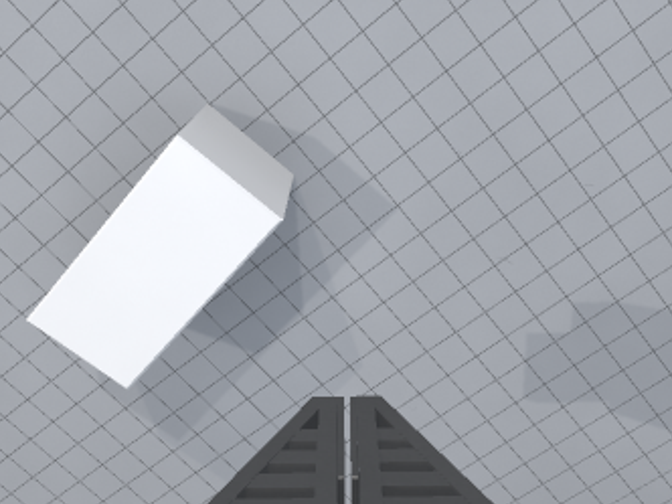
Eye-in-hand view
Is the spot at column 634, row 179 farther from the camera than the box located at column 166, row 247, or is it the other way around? the spot at column 634, row 179
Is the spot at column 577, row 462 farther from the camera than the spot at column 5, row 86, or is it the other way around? the spot at column 577, row 462
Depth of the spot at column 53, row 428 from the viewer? 247 mm
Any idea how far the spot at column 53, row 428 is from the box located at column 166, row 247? 111 mm
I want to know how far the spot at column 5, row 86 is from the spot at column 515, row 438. 201 mm
